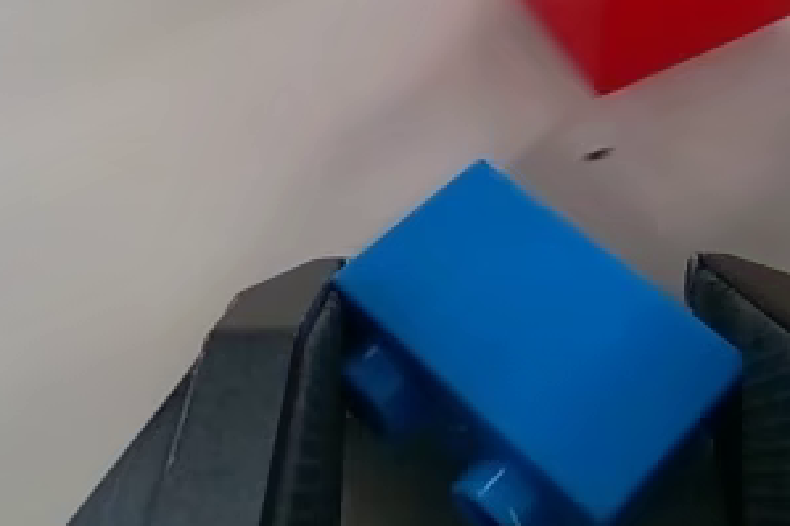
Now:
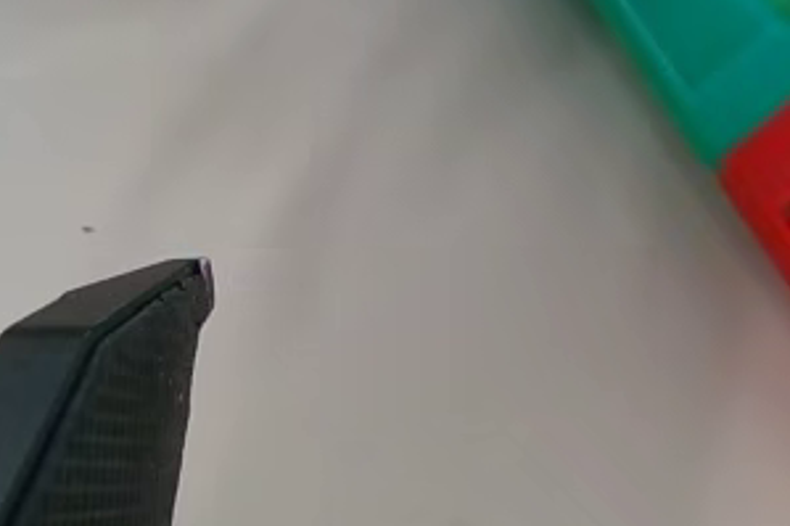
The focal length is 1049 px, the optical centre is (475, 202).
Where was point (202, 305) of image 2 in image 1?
on the gripper
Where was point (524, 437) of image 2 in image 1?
out of view
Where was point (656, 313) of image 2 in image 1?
out of view
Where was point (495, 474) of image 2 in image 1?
out of view
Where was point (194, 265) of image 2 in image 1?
on the gripper
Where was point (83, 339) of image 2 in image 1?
on the gripper
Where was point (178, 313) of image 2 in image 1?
on the gripper
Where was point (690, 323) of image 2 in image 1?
out of view
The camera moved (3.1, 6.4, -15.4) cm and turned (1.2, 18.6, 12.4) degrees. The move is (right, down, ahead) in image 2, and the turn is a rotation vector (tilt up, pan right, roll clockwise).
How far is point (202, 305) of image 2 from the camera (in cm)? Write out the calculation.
Same point in image 1: it moves with the camera, so can't triangulate
Estimated depth ≈ 10.3 cm
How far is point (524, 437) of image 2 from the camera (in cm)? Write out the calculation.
Same point in image 1: out of view, so can't triangulate
Estimated depth ≈ 19.6 cm
